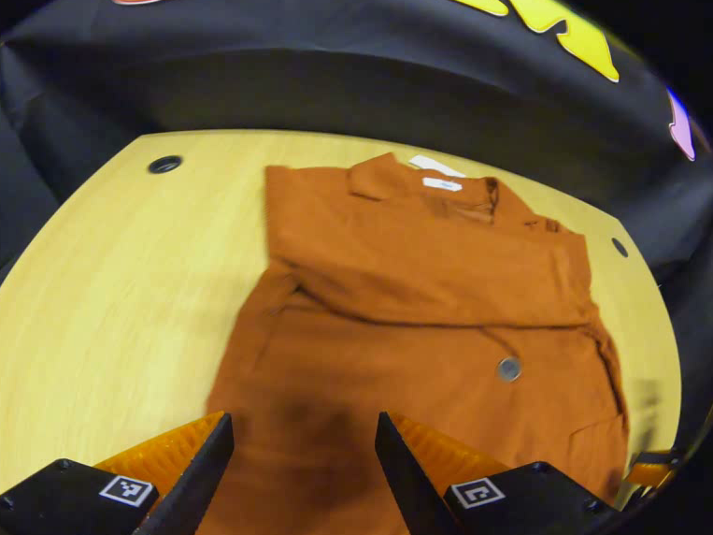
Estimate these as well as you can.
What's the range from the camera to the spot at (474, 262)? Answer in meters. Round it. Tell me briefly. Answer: In this image, the depth of the spot at (474, 262) is roughly 0.28 m.
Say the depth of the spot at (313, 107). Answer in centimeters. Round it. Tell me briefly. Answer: In camera coordinates, the spot at (313, 107) has a depth of 36 cm.
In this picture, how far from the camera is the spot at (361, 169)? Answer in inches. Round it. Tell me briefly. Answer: From the viewpoint of this photo, the spot at (361, 169) is 14 in away.
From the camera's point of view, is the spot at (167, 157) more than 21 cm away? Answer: yes
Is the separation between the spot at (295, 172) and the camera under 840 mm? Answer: yes
